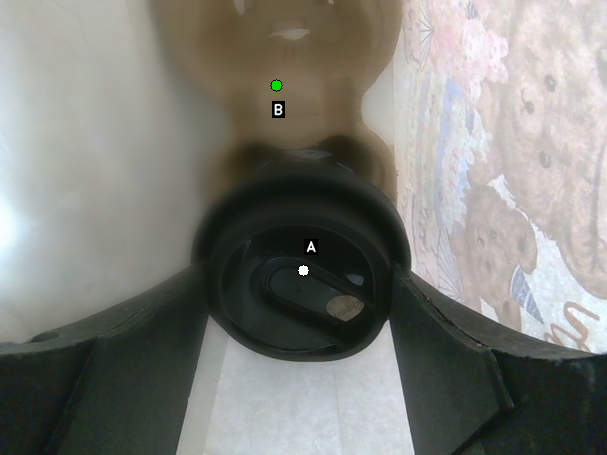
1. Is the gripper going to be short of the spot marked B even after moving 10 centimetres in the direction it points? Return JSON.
{"estimate": false}
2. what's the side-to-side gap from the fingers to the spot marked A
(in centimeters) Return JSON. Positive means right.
{"right_cm": 0.3}
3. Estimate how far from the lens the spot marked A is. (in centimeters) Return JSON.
{"estimate_cm": 13.3}
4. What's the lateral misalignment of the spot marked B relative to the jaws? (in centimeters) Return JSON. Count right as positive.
{"right_cm": -1.1}
